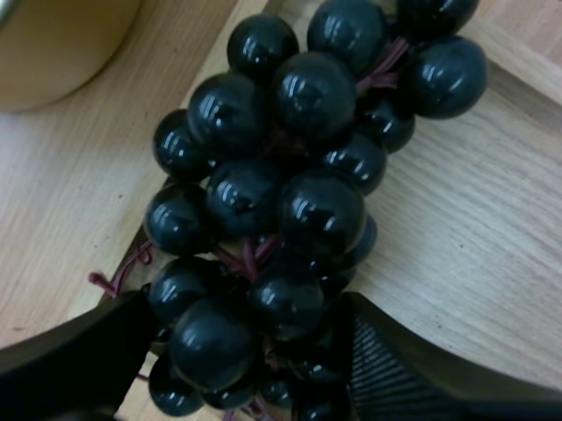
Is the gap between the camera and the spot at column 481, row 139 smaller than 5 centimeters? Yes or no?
no

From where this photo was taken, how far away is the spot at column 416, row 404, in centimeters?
6.2 centimeters

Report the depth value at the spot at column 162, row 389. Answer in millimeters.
98 millimeters

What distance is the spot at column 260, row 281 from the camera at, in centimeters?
8.2 centimeters

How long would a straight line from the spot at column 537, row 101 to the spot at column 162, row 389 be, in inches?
5.7 inches

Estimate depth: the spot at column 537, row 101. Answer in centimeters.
10.5 centimeters

